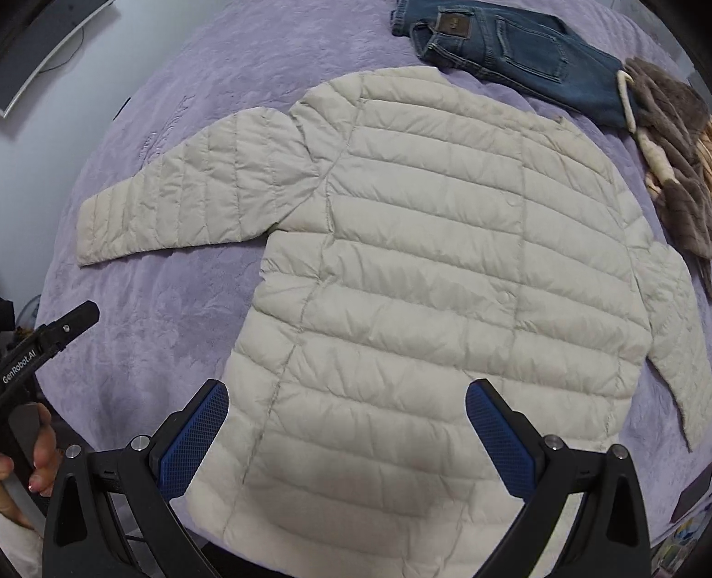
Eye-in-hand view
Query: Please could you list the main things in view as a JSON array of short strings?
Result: ["cream quilted jacket", "purple bed cover", "folded blue jeans", "brown fuzzy fabric", "black gripper fingers with blue pads", "black device labelled GenRobot.AI", "part of a person's hand"]
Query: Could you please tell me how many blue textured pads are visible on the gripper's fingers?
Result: There are two blue textured pads, one on each finger.
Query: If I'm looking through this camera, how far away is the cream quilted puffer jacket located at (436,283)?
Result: 21.4 centimeters.
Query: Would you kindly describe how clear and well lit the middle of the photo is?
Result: The middle of the photo is evenly lit and clear enough to make out fine surface details.
